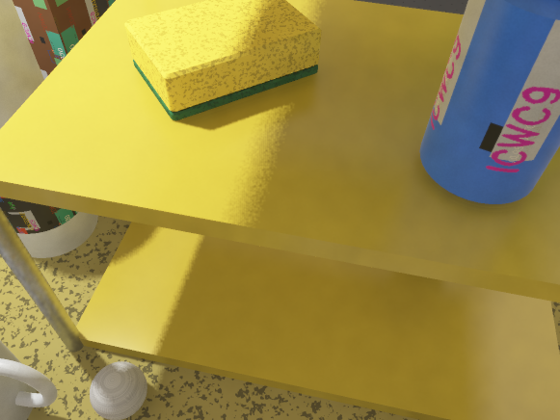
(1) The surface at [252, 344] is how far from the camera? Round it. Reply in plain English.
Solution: About 42 centimeters.
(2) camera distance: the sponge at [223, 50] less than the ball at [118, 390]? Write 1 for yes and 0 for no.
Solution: 1
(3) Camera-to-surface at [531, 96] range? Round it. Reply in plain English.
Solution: The surface at [531, 96] sits about 20 centimeters away.
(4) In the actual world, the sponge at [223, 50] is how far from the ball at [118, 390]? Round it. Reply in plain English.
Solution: 26 centimeters
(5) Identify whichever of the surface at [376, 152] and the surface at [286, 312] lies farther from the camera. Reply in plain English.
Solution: It's the surface at [286, 312].
